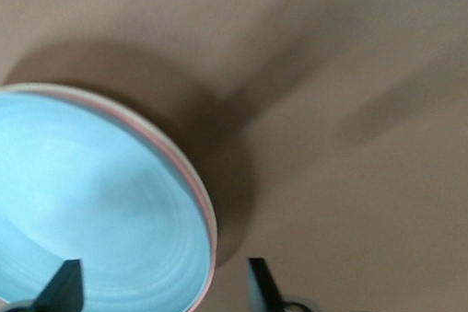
<question>Estimate the distance from the fingertips to the blue plate at 57,212. Answer in cm.</question>
<answer>11.3 centimetres</answer>
